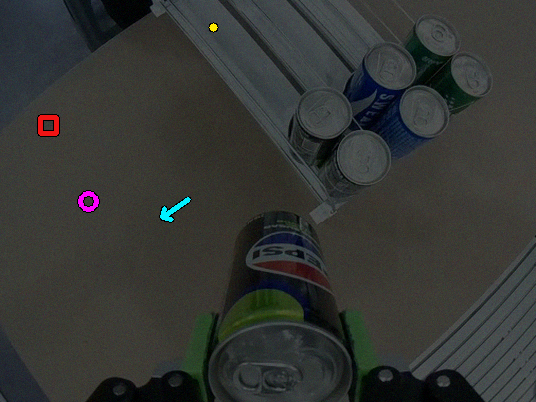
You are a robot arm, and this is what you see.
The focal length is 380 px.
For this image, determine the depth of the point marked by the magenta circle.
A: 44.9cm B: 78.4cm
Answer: A
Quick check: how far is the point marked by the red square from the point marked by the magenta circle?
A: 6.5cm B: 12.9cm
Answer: B
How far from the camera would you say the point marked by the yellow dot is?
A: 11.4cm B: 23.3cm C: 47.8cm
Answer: C
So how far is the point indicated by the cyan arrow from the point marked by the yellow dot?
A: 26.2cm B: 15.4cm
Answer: A
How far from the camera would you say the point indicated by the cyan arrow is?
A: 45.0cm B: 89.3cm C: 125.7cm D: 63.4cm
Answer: A
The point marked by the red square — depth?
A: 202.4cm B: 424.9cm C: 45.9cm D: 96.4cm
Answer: C
